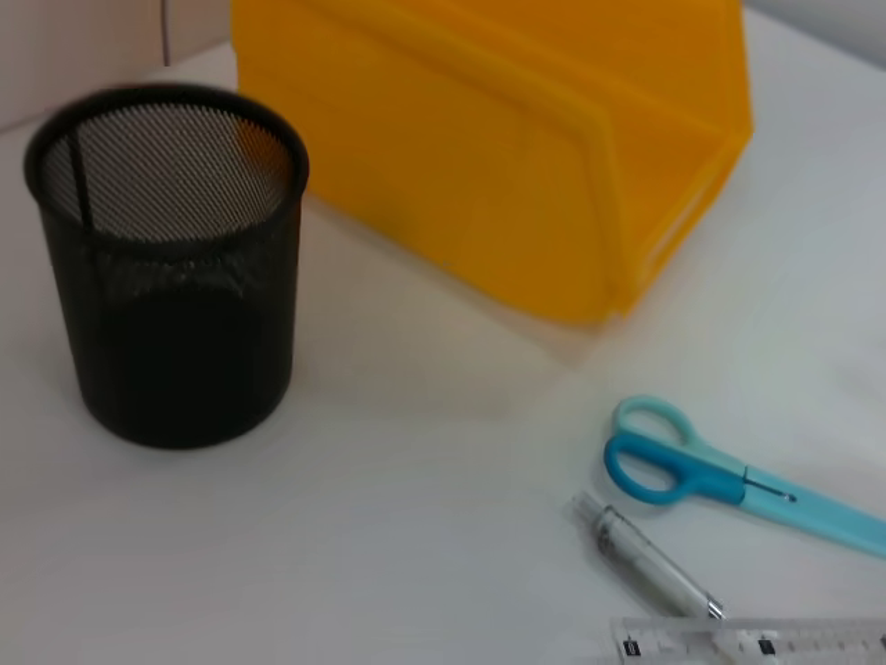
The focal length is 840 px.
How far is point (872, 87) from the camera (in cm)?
60.7
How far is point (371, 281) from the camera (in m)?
0.39
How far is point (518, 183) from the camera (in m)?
0.33
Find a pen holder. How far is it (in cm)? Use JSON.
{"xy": [166, 263], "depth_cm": 24.1}
